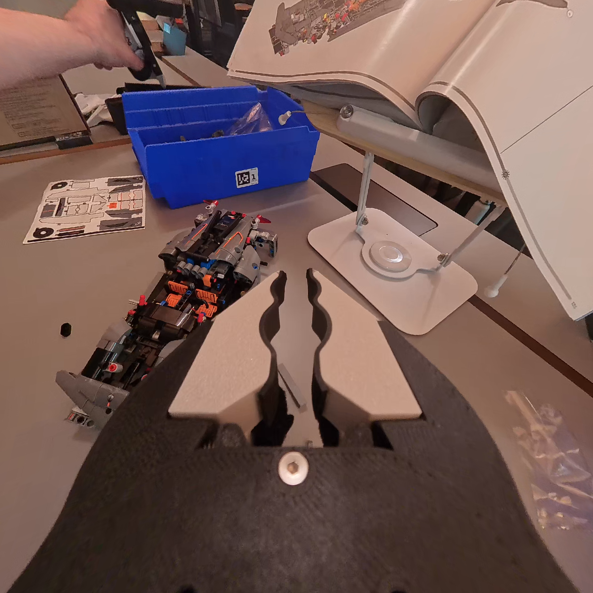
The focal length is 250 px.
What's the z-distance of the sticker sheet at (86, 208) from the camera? 39 cm from the camera.
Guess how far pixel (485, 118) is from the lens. It's 16 cm away.
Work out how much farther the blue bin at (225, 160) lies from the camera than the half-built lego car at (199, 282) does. 10 cm.
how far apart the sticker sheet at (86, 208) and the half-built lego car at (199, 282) roughly 28 cm
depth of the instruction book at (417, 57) It's roughly 20 cm from the lens.
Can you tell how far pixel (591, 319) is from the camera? That's 33 cm.
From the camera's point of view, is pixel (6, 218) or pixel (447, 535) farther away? Pixel (6, 218) is further.
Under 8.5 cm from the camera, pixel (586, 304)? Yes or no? no
